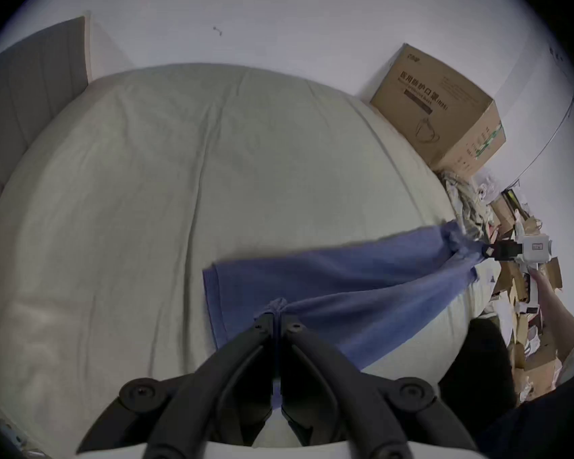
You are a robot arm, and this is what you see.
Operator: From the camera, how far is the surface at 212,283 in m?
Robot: 0.180m
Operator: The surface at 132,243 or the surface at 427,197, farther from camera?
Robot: The surface at 427,197
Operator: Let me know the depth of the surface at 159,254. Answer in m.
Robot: 0.175m
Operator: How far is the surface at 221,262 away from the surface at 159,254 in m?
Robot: 0.071m
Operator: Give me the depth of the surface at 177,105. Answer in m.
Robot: 0.331m
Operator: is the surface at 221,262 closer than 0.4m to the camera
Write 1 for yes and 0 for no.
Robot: 1
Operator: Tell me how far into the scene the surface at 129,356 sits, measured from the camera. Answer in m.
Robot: 0.111m
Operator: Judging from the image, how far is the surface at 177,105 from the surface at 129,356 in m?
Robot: 0.471m
